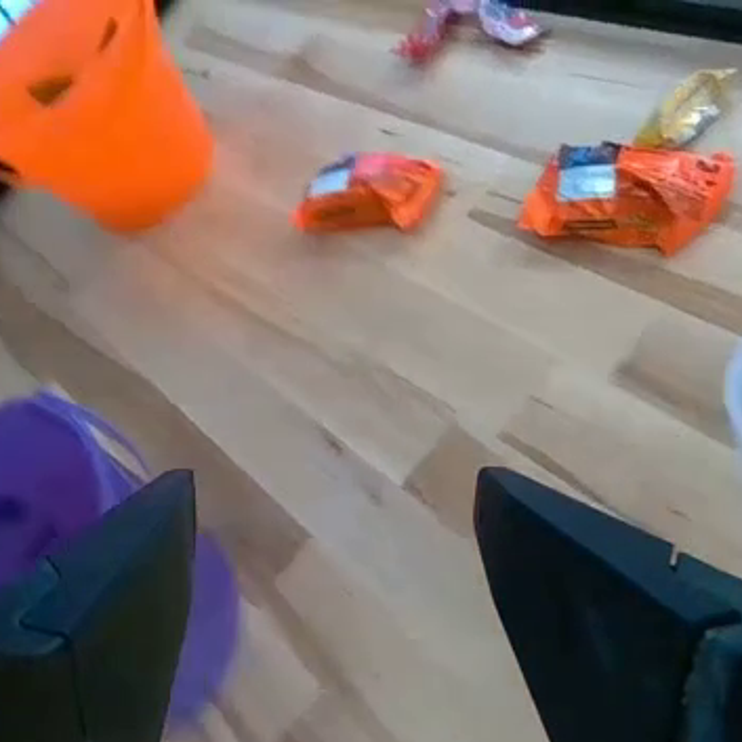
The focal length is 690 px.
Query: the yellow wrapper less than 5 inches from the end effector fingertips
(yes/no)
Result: no
